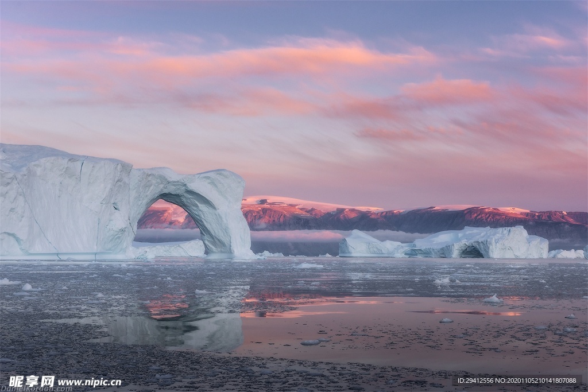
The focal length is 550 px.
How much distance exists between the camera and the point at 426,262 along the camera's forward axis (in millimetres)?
38781

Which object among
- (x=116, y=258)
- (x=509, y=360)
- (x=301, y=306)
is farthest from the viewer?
(x=116, y=258)

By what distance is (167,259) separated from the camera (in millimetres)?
42375

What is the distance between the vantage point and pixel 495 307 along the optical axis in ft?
26.6

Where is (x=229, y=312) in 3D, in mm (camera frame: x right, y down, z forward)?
(-825, 1501, 7105)

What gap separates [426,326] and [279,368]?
2631 mm

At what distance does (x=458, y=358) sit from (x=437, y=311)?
3266mm

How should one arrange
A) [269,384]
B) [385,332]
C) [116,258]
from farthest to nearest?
[116,258] > [385,332] > [269,384]

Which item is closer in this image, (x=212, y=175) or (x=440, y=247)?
(x=212, y=175)

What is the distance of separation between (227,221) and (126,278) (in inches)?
766

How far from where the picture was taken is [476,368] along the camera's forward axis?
4.05 m

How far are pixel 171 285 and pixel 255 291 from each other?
2.30 m

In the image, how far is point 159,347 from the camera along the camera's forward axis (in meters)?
4.68

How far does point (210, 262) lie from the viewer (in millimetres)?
31344

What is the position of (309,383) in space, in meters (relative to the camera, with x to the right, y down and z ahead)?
(0.10, 1.22, 3.57)

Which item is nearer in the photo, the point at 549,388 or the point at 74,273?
the point at 549,388

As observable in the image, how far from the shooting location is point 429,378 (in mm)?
3736

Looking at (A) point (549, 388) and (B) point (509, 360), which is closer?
(A) point (549, 388)

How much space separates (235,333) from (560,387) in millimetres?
2952

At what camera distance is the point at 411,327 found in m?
6.04

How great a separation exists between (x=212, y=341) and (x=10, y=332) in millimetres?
2001

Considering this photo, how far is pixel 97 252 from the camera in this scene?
91.5 feet

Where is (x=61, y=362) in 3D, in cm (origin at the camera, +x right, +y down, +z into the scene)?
(-171, 122, 405)
